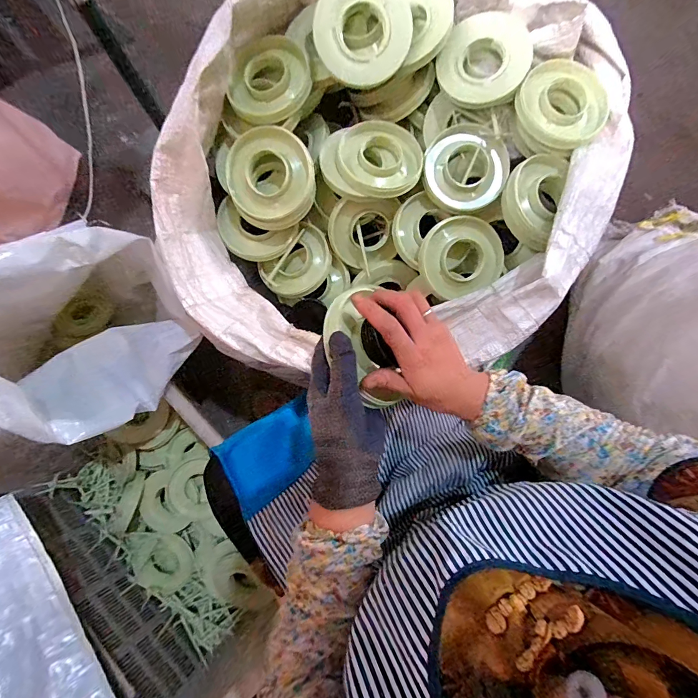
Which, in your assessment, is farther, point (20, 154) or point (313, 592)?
point (20, 154)

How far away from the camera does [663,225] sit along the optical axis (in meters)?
0.825

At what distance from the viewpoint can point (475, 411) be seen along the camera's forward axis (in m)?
0.369

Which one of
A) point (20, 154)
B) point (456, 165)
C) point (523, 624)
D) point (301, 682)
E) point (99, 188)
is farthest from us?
point (99, 188)

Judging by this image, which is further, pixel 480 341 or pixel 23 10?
pixel 23 10

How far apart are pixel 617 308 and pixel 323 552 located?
74.4 cm

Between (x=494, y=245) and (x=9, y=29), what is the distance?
1.925m

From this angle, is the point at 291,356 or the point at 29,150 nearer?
the point at 291,356

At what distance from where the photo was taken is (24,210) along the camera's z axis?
0.990 meters

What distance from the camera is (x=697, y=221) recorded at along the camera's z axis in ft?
2.636

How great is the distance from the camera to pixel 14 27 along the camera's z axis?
52.28 inches

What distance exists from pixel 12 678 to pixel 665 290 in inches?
50.03

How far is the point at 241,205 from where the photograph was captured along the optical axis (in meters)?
0.567

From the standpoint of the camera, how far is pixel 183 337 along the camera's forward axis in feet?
2.137

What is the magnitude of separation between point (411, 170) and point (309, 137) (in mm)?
179

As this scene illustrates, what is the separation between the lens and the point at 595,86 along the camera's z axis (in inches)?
21.00

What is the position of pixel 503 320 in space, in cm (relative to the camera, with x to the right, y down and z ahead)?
(21.5, -4.0, 50.7)

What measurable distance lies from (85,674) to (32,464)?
433 millimetres

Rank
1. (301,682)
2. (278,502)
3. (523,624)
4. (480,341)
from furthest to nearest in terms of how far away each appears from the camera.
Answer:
(480,341) → (278,502) → (301,682) → (523,624)

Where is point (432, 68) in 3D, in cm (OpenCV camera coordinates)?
(13.1, -43.8, 56.9)

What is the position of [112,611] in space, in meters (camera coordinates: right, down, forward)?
(-0.474, 0.526, 0.730)

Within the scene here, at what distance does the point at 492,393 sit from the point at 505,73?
19.42 inches

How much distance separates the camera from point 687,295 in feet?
1.990
